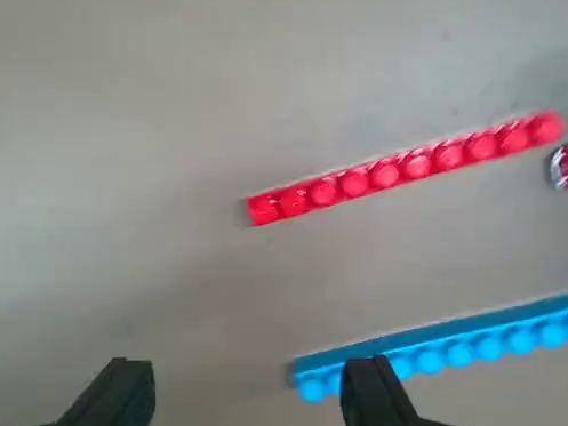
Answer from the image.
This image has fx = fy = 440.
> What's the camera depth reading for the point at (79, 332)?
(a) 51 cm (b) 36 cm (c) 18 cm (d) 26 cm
a
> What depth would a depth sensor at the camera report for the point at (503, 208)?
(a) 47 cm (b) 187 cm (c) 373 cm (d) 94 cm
a
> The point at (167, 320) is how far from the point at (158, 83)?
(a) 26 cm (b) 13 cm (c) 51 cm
a
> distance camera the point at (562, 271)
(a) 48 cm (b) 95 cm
a
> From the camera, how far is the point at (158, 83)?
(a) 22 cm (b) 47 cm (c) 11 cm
b
